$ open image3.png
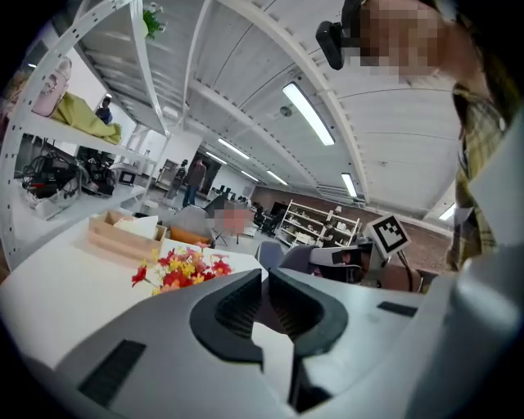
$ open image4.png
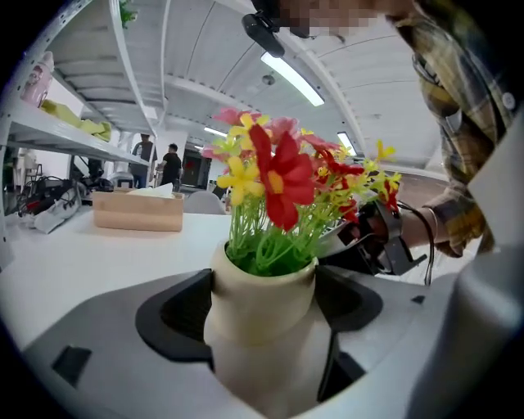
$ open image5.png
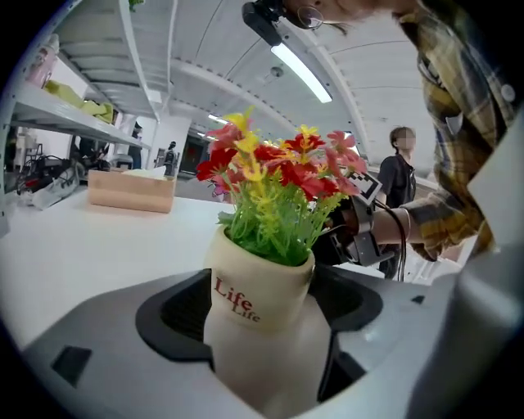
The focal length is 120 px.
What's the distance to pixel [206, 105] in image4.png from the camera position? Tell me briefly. Roughly 2.49 m.
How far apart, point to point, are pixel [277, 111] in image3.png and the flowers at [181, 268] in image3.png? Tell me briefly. Just about 2.80 m.
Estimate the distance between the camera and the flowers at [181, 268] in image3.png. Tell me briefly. 0.14 m, roughly.
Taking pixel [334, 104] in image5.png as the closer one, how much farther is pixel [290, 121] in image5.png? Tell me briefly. Estimated 1.18 m.
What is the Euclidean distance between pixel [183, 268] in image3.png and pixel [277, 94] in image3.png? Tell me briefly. Estimated: 2.54 m.
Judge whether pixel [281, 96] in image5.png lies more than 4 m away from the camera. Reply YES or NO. NO
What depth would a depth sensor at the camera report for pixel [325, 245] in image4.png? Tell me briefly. 0.16 m.
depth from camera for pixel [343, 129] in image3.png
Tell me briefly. 1.51 m or so.
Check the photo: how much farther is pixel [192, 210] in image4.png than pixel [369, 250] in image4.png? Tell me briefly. Roughly 0.85 m.
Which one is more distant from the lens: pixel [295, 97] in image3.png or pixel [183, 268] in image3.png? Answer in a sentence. That would be pixel [295, 97] in image3.png.
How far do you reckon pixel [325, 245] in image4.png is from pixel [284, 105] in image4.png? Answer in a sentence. It's about 3.17 m.
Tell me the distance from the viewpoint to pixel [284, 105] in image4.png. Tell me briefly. Looks like 2.25 m.
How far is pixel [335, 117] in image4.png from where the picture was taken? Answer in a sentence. That's 2.16 m.
